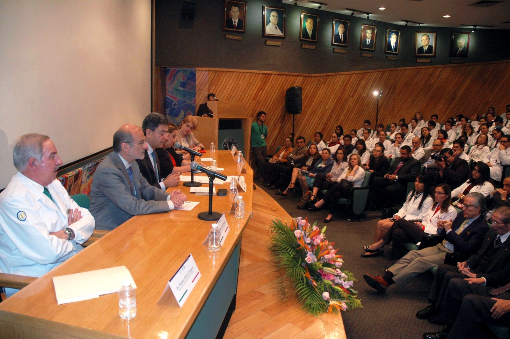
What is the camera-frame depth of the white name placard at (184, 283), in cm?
146.4
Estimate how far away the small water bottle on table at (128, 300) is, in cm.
128.9
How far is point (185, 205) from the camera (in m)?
2.586
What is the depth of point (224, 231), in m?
2.051
